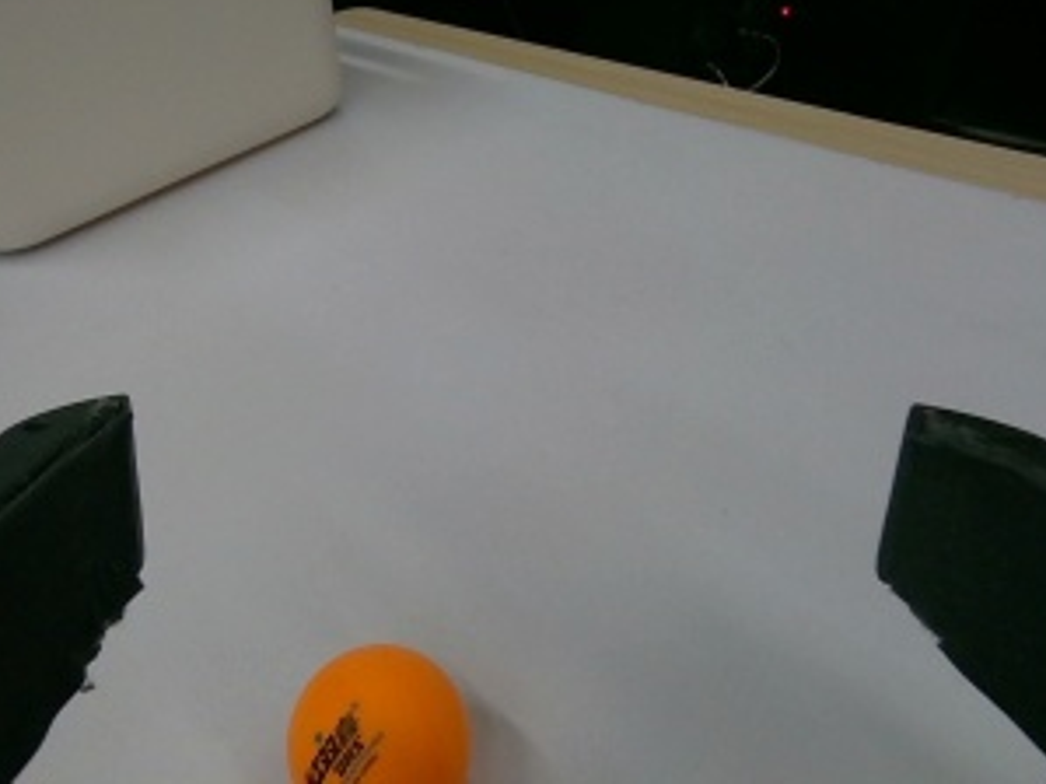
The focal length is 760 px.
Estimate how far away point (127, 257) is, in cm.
37.7
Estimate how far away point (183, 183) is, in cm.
43.4
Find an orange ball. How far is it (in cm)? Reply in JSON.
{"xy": [379, 722], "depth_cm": 15.4}
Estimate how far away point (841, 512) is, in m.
0.223
